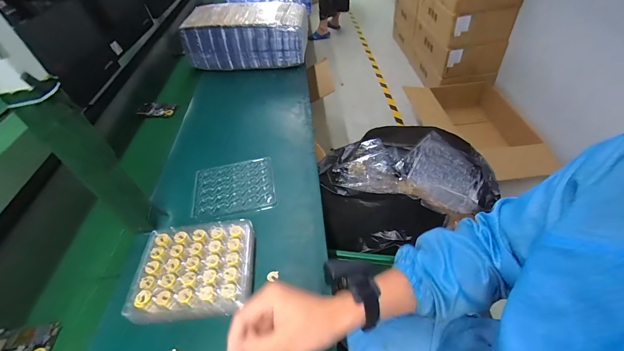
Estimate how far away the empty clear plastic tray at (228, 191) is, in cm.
61.6
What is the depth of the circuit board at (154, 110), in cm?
86.6
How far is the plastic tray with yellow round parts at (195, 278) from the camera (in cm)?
46.5
